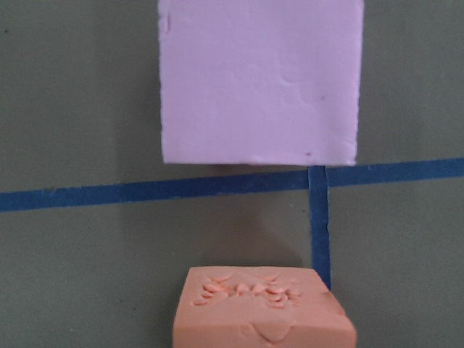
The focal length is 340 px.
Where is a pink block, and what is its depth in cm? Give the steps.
Position in the image: (262, 80)
Edge pixels: (160, 83), (359, 83)
Size in pixels = 359 - 160 = 199 px
Actual size ≈ 6.2 cm
Distance from the camera = focal length · actual size / size in pixels = 340 · 6.2 / 199 = 10.6 cm
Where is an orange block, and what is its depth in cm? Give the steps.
Position in the image: (264, 312)
Edge pixels: (177, 307), (341, 307)
Size in pixels = 341 - 177 = 164 px
Actual size ≈ 6.1 cm
Distance from the camera = focal length · actual size / size in pixels = 340 · 6.1 / 164 = 12.6 cm
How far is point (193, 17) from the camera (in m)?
0.101
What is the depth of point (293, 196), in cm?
17.0
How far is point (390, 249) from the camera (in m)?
0.175
